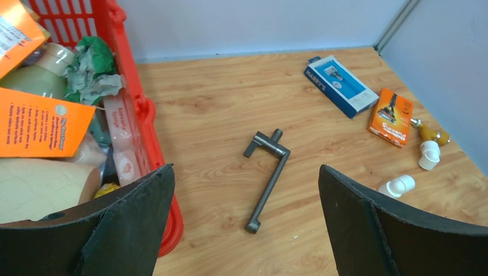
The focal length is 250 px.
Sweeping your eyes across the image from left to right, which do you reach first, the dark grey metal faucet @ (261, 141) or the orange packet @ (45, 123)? The orange packet.
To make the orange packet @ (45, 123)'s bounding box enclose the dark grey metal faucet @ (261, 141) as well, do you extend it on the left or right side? Right.
